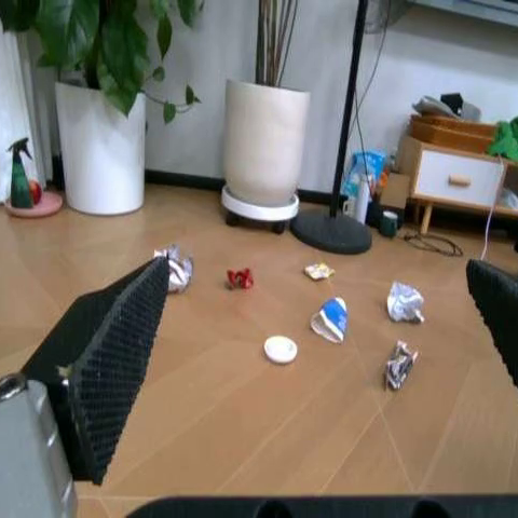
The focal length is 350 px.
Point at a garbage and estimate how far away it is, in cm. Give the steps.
Pixel: (405, 301)
Edge pixels: (387, 302), (422, 302)
Size in the image = 422 − 387 = 35 px
Physical size ≈ 11.9 cm
Distance from the camera = focal length × physical size / size in the image = 350 × 11.9 / 35 = 119.0 cm
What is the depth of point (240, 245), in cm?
153.0
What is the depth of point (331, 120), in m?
2.061
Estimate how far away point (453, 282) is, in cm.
154.9
